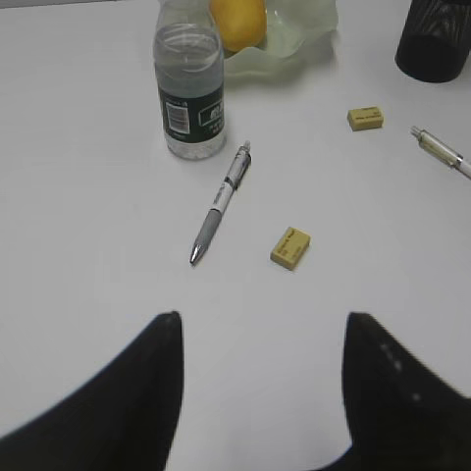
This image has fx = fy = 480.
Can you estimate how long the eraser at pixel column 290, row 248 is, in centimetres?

~3.5 cm

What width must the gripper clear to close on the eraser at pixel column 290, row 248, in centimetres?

~2.4 cm

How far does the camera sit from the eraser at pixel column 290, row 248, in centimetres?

~40.1 cm

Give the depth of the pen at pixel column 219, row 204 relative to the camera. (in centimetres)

~42.9 cm

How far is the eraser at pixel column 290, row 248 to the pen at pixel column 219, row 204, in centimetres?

~7.8 cm

